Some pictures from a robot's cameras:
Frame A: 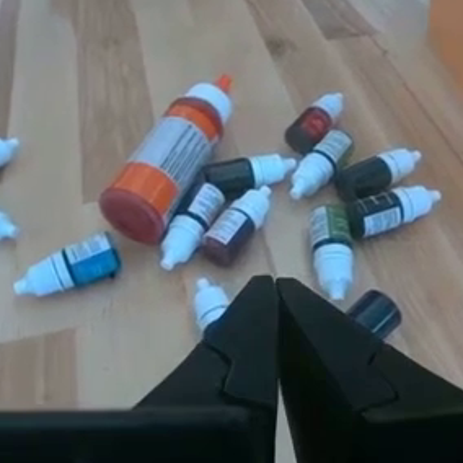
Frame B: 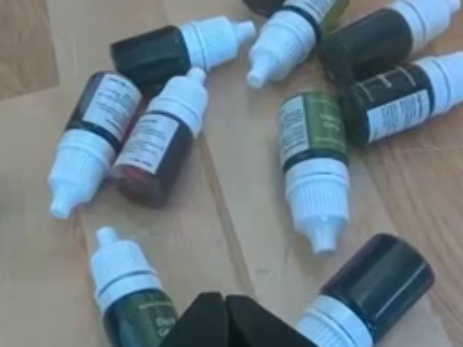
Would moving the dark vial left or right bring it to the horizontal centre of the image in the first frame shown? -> left
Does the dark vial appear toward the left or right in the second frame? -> left
